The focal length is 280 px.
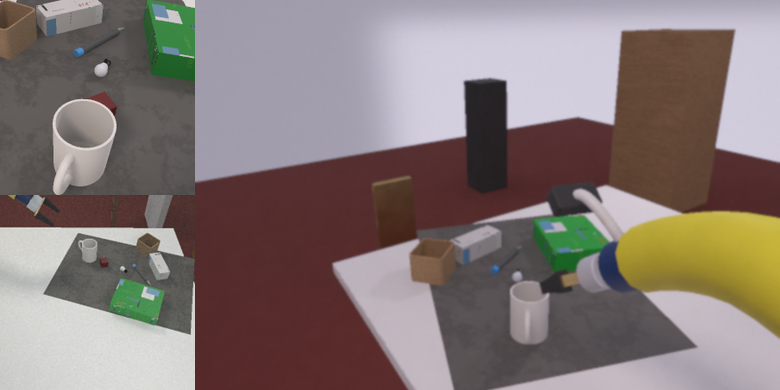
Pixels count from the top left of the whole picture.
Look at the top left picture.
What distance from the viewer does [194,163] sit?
1.312 ft

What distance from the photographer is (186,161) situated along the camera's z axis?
1.314ft

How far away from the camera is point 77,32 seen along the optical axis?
1.920 feet

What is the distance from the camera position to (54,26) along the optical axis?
0.555m

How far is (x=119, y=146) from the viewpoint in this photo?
0.406 metres
